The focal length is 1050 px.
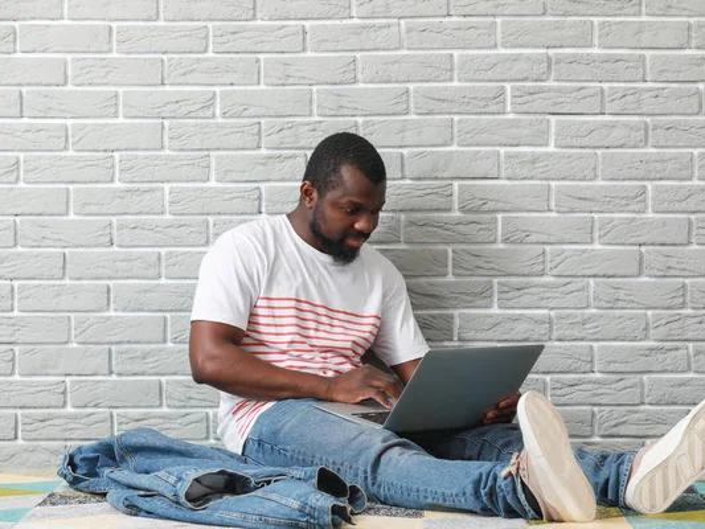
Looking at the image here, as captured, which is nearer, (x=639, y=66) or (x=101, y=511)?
(x=101, y=511)

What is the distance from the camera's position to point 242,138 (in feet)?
9.77

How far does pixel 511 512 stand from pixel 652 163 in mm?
1287

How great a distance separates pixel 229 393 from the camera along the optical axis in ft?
8.45

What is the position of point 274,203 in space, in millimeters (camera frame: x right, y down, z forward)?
(-222, -175, 2987)

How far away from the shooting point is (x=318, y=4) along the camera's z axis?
2962 millimetres

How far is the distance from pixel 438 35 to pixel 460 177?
0.41m

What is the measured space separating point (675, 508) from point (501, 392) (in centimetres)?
49

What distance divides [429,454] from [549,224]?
0.86 metres

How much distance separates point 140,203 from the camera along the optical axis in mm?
2984

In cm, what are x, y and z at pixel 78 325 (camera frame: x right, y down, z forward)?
(-78, 18, 299)

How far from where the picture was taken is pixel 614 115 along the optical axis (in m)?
2.98

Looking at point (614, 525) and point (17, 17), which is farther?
point (17, 17)

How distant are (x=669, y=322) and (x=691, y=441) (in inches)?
38.5

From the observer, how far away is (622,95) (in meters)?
2.97

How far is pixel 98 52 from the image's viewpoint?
2976 millimetres

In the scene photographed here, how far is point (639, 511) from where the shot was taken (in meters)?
2.13

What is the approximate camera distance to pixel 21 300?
299cm

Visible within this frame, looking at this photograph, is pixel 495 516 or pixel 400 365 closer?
pixel 495 516

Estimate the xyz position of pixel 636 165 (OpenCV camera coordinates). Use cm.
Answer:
(81, -28, 298)

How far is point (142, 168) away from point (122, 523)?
45.8 inches
